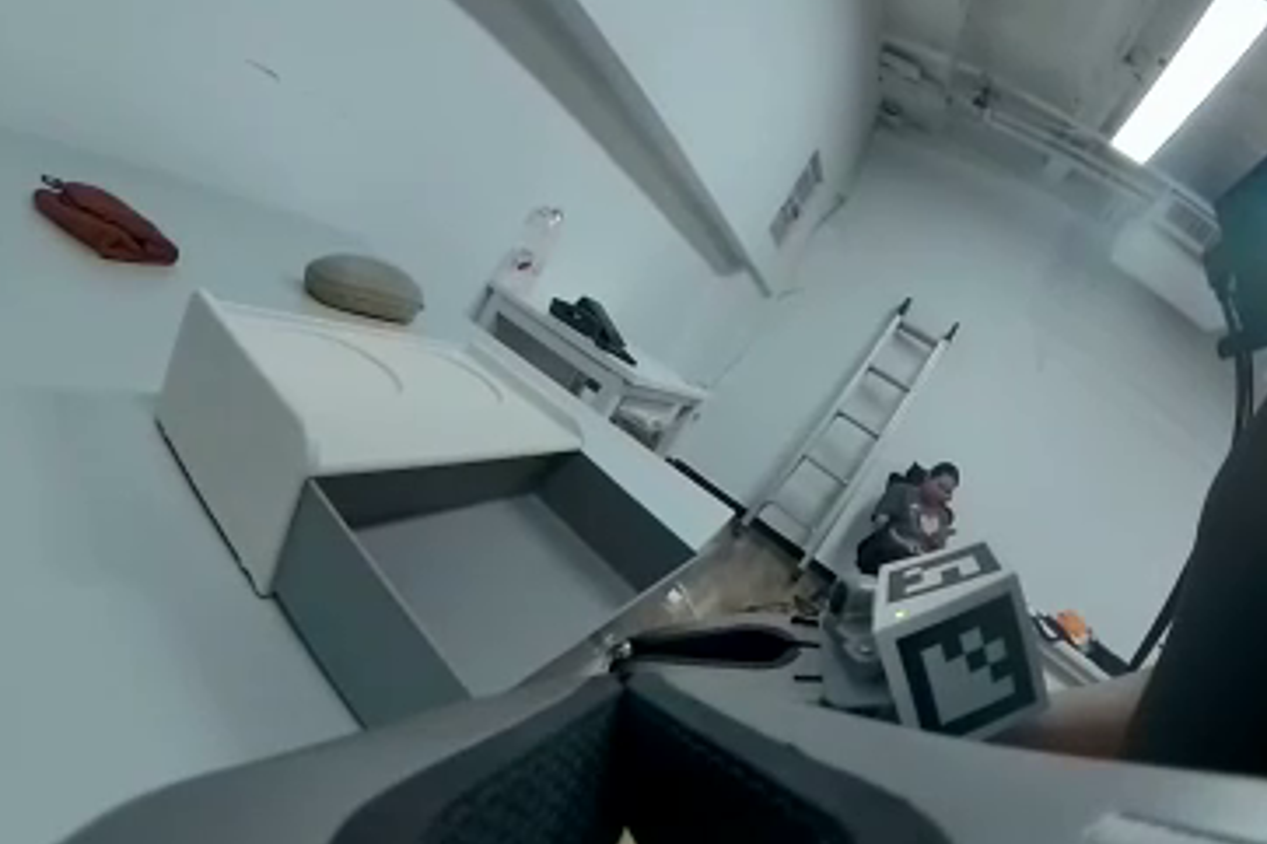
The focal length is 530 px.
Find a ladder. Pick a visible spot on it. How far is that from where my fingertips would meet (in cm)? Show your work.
Where the fingertips would meet: pixel (670, 672), depth ~ 11.0 cm
Ladder: pixel (883, 376), depth ~ 322.4 cm
Forward = object depth - fingertip depth = 322.4 - 11.0 = 311.4 cm
Right of the fingertips ~ 160.6 cm
Down from the fingertips ~ -39.6 cm
Straight-line distance = sqrt(forward**2 + right**2 + down**2) = sqrt(311.4**2 + 160.6**2 + (-39.6)**2) = 352.6 cm
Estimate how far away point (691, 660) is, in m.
0.248
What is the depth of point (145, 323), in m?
0.293
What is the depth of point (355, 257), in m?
0.581
